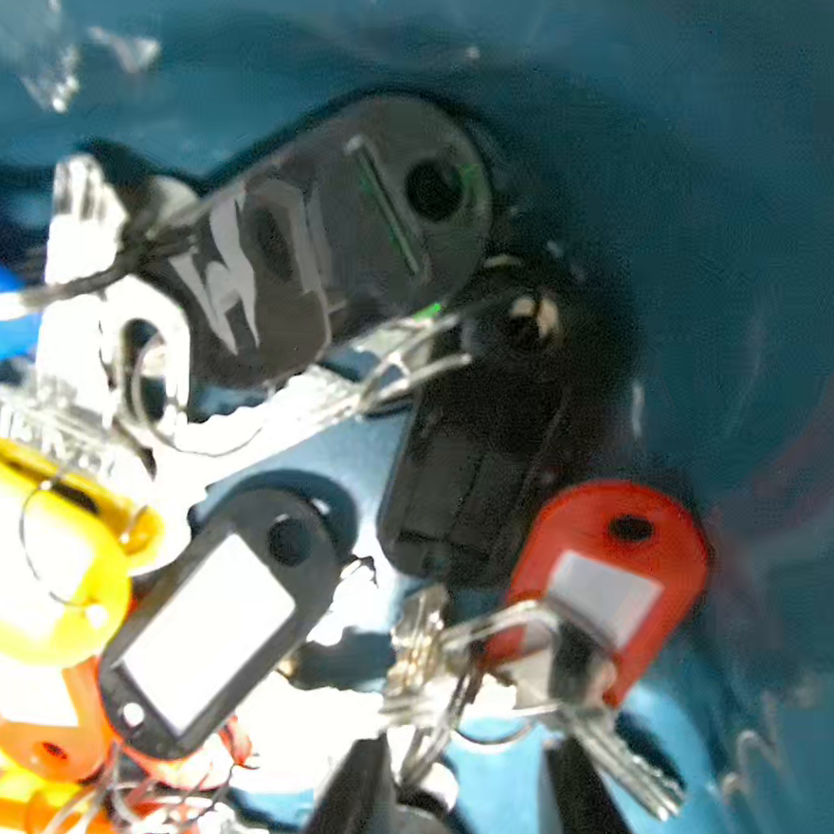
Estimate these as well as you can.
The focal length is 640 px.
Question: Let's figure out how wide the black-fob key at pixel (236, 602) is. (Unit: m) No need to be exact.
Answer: Approx. 0.02 meters

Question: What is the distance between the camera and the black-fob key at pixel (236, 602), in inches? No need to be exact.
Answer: Approx. 4 inches

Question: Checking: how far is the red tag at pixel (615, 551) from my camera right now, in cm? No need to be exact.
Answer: Approx. 9 centimeters

